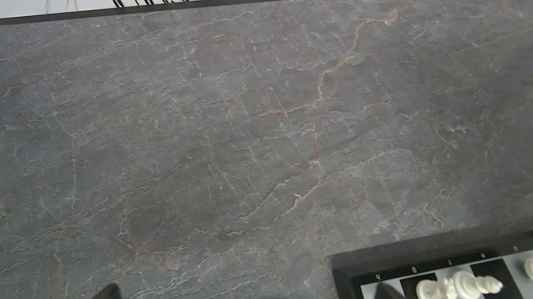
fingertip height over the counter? 14.6 cm
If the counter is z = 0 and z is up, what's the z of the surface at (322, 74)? 0.0 cm
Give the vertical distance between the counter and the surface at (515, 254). 1.7 cm
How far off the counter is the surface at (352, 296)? 1.8 cm
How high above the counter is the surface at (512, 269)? 1.8 cm
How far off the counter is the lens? 25.3 cm
